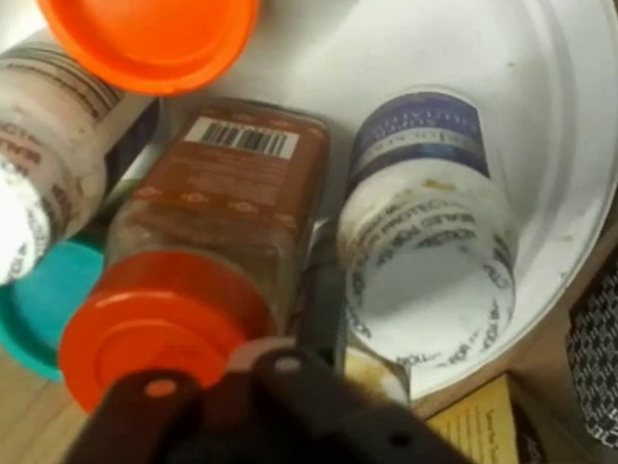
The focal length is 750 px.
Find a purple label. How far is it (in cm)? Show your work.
Position in the image: (421, 132)
Endpoints: (355, 143), (481, 132)
Apparent span = sqrt((481 - 355)**2 + (143 - 132)**2) = 126 px
True span ~ 3.6 cm
Depth = focal length * true span / apparent span = 750 * 3.6 / 126 = 21.4 cm
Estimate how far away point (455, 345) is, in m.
0.182
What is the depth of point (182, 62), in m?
0.181
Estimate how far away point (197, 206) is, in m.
0.175
